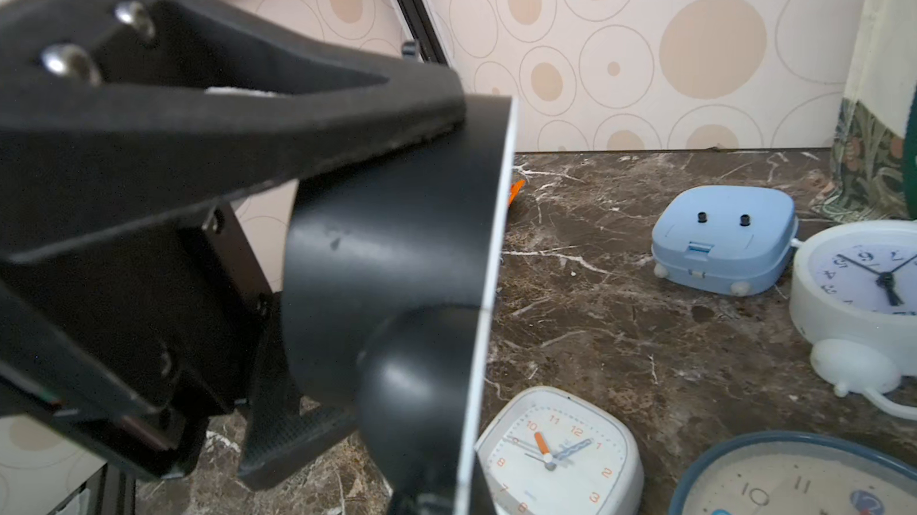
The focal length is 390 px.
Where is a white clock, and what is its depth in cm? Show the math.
Pixel: (891, 295)
Edges: (891, 220), (891, 413)
Apparent span = 413 - 220 = 193 px
True span ≈ 11.6 cm
Depth = focal length × true span / apparent span = 390 × 11.6 / 193 = 23.4 cm
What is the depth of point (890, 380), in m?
0.218
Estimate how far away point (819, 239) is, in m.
0.265
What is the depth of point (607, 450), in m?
0.233
